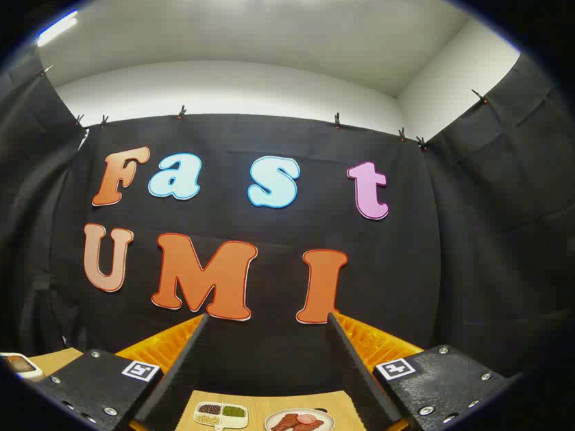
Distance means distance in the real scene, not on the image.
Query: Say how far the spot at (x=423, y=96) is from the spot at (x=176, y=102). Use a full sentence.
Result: Going straight from the spot at (x=423, y=96) to the spot at (x=176, y=102) covers 207 cm.
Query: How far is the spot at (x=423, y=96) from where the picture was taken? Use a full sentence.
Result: The depth of the spot at (x=423, y=96) is 149 cm.
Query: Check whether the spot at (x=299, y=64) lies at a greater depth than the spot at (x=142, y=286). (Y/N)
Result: Y
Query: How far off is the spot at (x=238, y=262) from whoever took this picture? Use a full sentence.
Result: The depth of the spot at (x=238, y=262) is 66 cm.
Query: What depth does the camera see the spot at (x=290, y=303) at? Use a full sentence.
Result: From the lens, the spot at (x=290, y=303) is about 65 cm away.
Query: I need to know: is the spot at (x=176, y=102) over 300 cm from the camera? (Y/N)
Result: N
